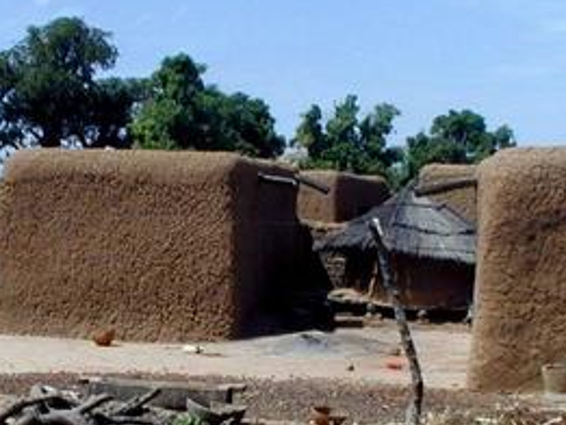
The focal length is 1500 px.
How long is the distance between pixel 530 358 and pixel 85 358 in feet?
16.7

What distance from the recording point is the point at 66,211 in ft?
58.7

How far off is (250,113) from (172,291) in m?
20.5

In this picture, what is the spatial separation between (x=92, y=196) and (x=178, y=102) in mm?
17637

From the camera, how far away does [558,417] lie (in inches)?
345

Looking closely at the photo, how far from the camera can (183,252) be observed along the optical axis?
1776cm

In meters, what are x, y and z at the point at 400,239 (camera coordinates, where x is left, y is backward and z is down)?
(-1.62, -21.01, 0.38)

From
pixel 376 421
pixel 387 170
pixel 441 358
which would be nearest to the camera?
pixel 376 421

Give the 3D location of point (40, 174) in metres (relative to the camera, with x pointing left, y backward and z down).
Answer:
(2.92, -18.01, -0.46)

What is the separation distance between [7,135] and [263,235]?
2360cm

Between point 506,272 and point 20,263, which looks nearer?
point 506,272

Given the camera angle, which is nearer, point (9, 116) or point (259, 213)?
point (259, 213)

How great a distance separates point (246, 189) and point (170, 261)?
1387mm

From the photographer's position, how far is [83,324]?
17.8 m

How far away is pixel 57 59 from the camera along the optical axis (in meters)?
41.6

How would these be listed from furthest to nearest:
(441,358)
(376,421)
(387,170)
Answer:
(387,170)
(441,358)
(376,421)

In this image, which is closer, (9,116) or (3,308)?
(3,308)

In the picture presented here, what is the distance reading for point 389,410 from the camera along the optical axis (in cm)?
1172

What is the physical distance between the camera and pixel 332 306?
67.4 ft

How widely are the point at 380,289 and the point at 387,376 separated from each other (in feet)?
21.7

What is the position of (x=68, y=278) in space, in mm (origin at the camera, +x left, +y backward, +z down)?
(2566, -17881, 786)

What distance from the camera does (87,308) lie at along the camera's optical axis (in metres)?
17.9

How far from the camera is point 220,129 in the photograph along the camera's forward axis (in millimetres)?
36000
